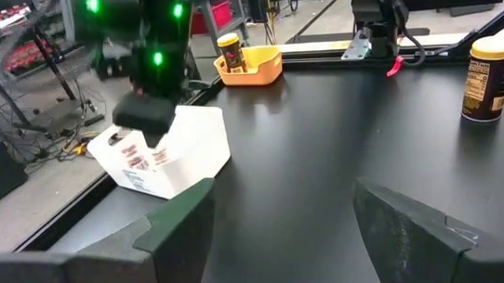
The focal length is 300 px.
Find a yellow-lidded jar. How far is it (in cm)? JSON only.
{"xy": [494, 51], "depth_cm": 37.4}
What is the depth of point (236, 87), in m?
0.73
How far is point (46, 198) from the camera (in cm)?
207.4
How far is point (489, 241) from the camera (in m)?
0.06
